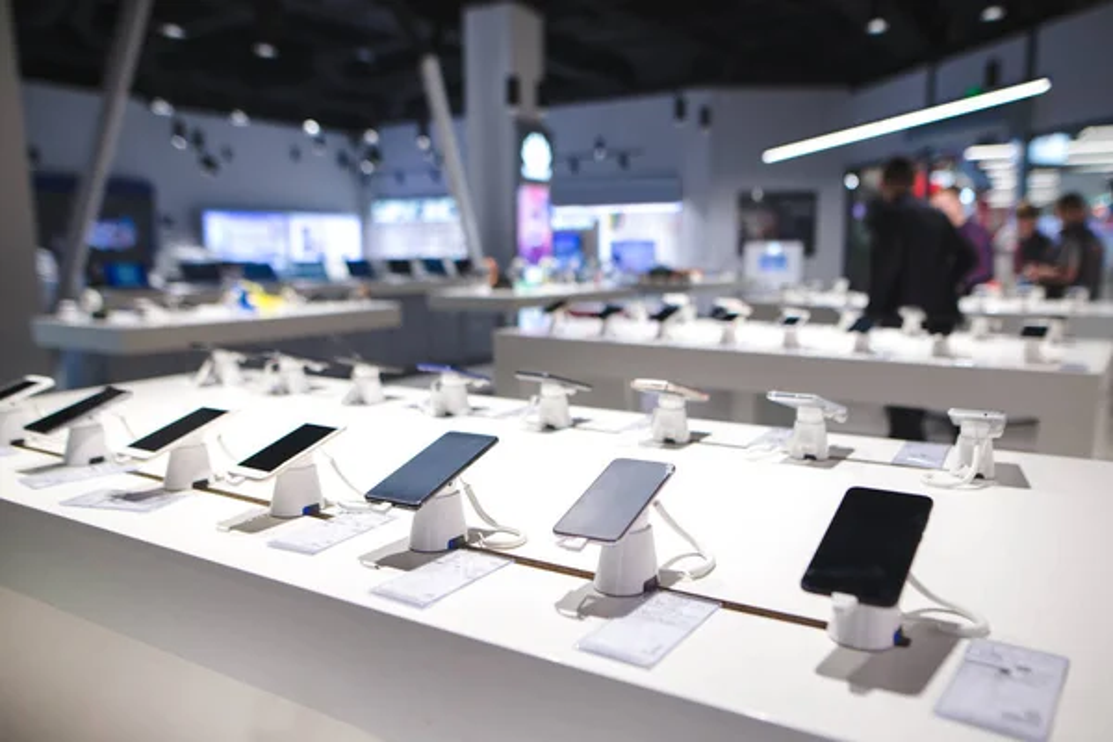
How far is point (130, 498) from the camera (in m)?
1.698
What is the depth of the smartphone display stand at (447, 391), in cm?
247.1
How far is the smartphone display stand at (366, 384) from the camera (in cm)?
266.4
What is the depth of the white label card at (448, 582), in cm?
128.1
